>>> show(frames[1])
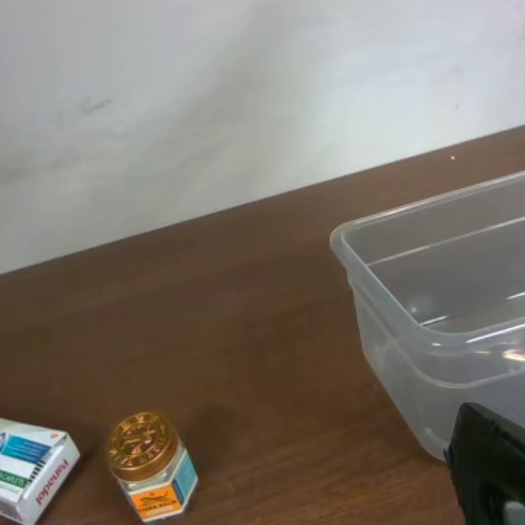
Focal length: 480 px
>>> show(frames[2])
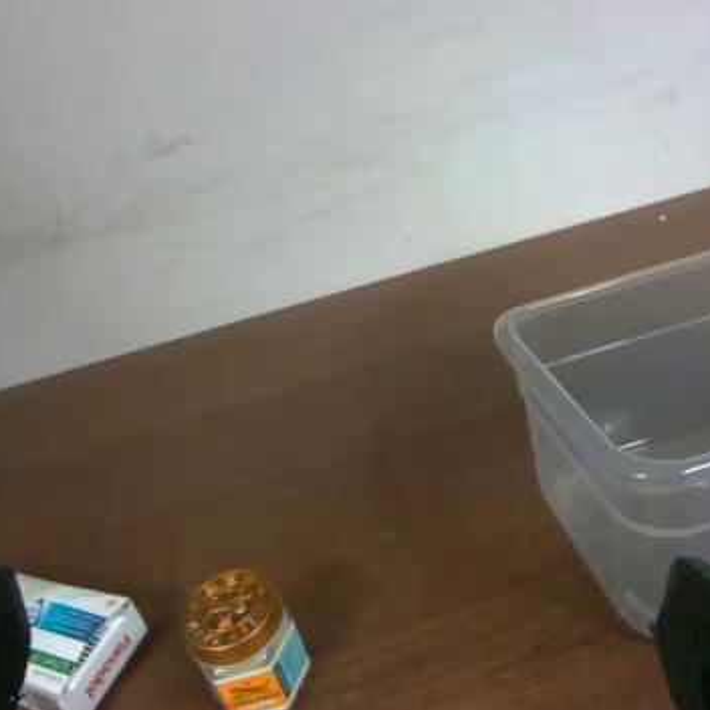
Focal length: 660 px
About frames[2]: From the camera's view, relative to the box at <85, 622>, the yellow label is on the right.
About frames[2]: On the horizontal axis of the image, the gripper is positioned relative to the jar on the right.
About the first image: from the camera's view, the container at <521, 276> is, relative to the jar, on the right.
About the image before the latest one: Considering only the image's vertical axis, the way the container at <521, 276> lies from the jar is up.
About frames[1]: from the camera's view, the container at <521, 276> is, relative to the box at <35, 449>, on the right.
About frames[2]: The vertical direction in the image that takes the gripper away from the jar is up.
